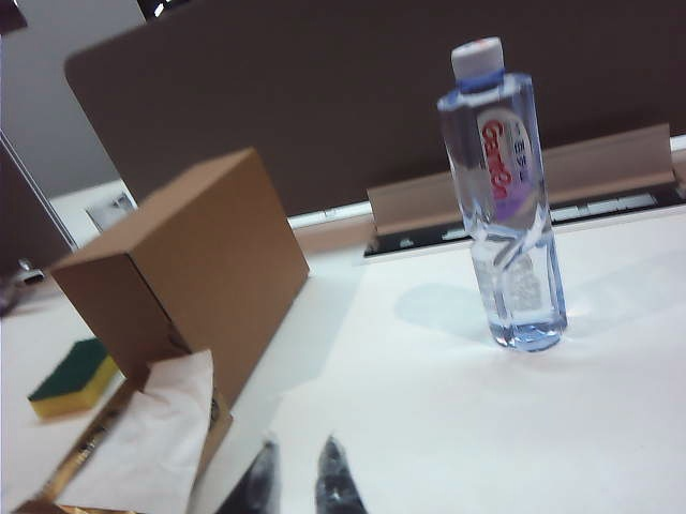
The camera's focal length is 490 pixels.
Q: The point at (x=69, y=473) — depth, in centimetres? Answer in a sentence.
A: The estimated depth of the point at (x=69, y=473) from the camera is 34.8 cm.
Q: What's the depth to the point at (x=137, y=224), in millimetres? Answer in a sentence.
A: The distance between the lens and the point at (x=137, y=224) is 434 mm.
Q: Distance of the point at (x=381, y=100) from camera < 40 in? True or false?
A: true
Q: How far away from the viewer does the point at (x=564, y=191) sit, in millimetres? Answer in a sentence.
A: The point at (x=564, y=191) has a depth from the camera of 614 mm.
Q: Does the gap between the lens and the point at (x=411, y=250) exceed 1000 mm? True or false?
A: false
